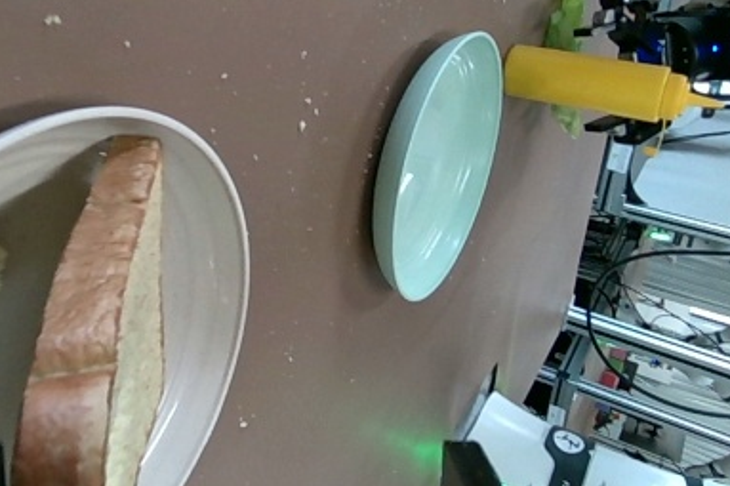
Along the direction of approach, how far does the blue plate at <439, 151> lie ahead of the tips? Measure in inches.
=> I'd say 16.1 inches.
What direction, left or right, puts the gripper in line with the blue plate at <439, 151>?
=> I'm going with right.
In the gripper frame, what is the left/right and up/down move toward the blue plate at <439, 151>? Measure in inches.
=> Move the gripper 5.4 inches to the right and 1.8 inches up.
